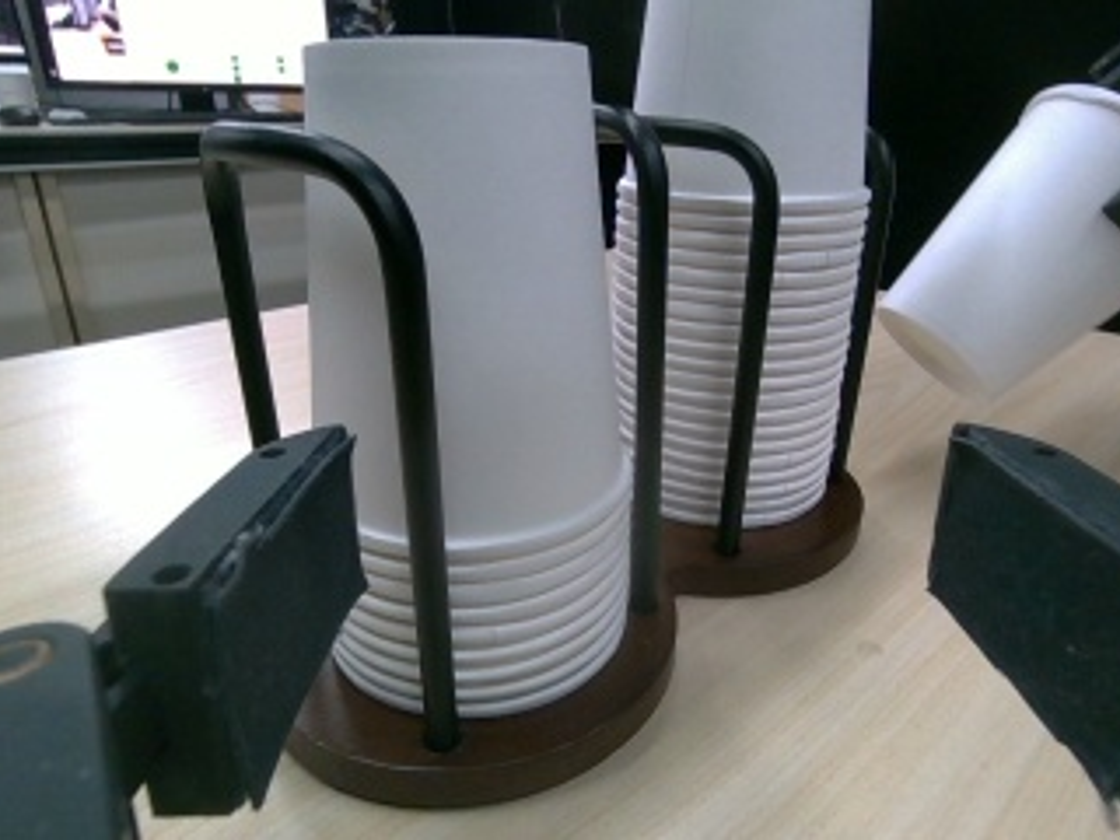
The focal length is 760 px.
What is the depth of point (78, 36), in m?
1.576
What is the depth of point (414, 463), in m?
0.129
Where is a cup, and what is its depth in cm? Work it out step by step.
Pixel: (1027, 271)
Edge pixels: (988, 168), (1096, 323)
Size in the image = sqrt((1096 - 988)**2 + (323 - 168)**2) = 189 px
Real size ~ 6.4 cm
Distance from the camera = focal length * real size / size in the image = 760 * 6.4 / 189 = 25.7 cm
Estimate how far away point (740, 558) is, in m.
0.223
